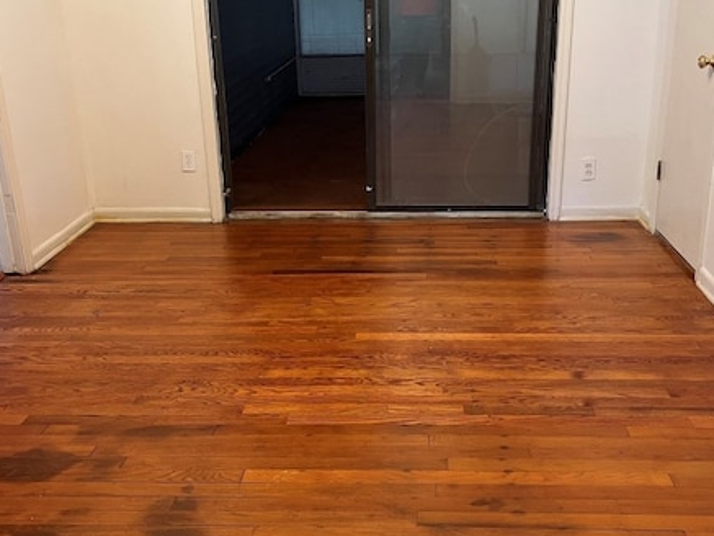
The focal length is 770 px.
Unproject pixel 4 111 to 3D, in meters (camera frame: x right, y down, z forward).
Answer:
(-1.55, -0.69, 3.41)

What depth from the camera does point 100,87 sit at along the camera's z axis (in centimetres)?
413

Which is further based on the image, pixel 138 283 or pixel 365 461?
pixel 138 283

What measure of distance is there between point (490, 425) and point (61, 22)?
10.1 feet

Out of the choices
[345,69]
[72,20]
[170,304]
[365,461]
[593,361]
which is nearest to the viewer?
[365,461]

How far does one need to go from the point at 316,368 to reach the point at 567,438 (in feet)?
2.89

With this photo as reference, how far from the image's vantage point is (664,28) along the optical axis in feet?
12.2

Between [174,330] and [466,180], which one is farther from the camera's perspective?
[466,180]

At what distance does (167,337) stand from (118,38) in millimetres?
1903

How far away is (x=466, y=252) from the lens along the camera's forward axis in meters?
3.72

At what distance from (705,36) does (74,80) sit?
312cm

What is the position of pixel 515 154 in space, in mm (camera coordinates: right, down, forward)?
(864, -619, 4152)

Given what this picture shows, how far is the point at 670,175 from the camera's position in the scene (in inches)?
144

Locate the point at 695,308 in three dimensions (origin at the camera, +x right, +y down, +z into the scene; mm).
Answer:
(1349, 160, 3035)

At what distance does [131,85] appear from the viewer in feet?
13.5

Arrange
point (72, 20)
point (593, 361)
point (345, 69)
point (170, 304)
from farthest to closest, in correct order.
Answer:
point (345, 69) → point (72, 20) → point (170, 304) → point (593, 361)

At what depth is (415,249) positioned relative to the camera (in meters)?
3.78

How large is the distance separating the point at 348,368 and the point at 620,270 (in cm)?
149

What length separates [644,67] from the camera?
3.86 meters

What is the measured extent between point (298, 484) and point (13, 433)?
0.92 meters

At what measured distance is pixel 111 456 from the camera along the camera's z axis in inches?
87.3

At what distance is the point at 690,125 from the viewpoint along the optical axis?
340 cm

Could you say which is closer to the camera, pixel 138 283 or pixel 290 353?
pixel 290 353
